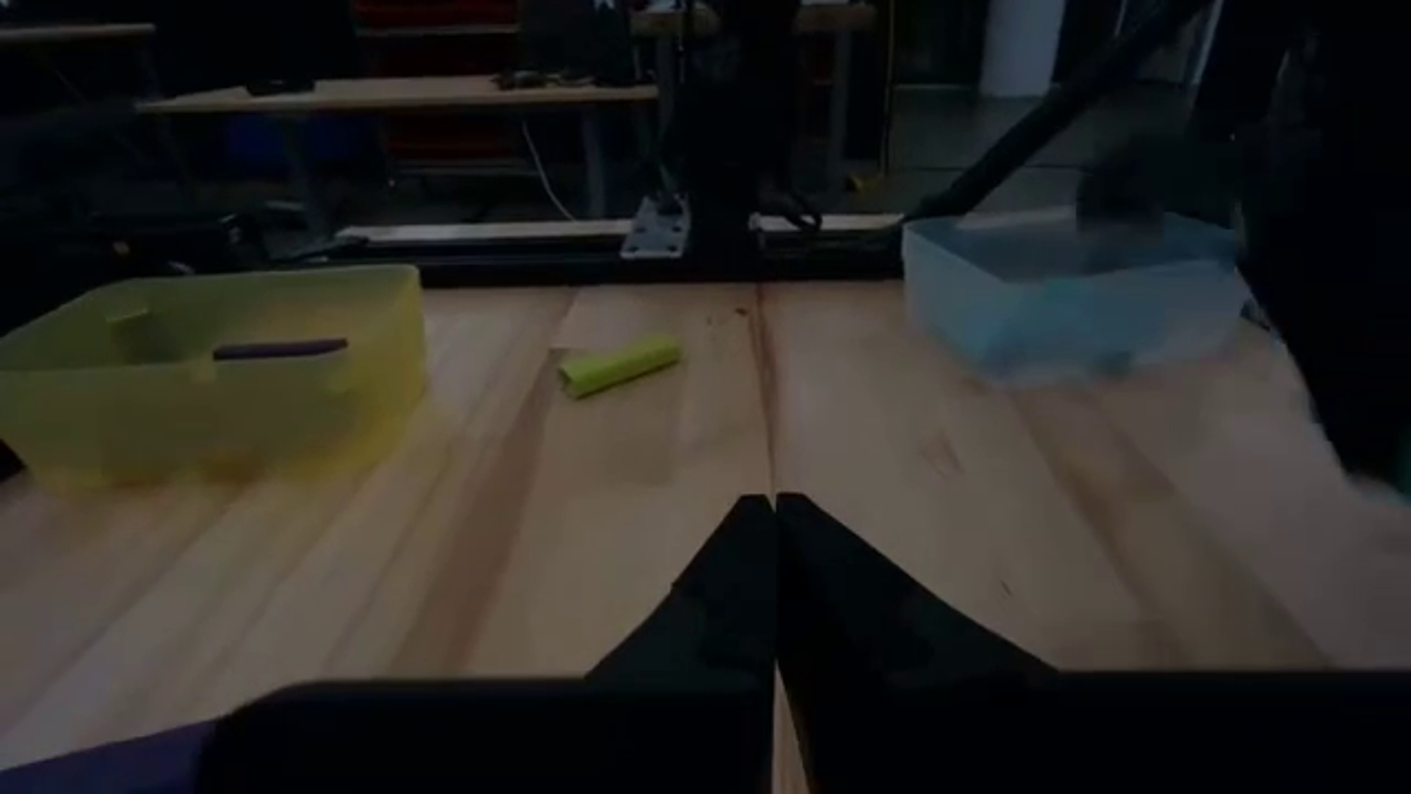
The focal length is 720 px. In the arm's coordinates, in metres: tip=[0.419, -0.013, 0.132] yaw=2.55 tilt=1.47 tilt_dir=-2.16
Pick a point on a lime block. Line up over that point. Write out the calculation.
Lime block: pixel (618, 362)
Where the gripper would land: below the picture
Error right in the picture ≈ -0.067 m
Error up in the picture ≈ 0.300 m
Picture right, in the arm's axes = (cos(yaw), sin(yaw)) = (cos(2.55), sin(2.55)) = (-0.830, 0.558)
Picture up, in the arm's axes = (-sin(yaw), cos(yaw)) = (-0.558, -0.830)
Move = error right * picture right + error up * picture up = -0.067 * (-0.830, 0.558) + 0.300 * (-0.558, -0.830) = (-0.112, -0.286) m
Goal = tip + move = (0.419, -0.013) + (-0.112, -0.286) = (0.307, -0.299) m
Distance to move = sqrt((-0.112)^2 + (-0.286)^2) = 0.307 m
Lined up to begin with (within 0.02 m)? 0.307 >= 0.02, so no
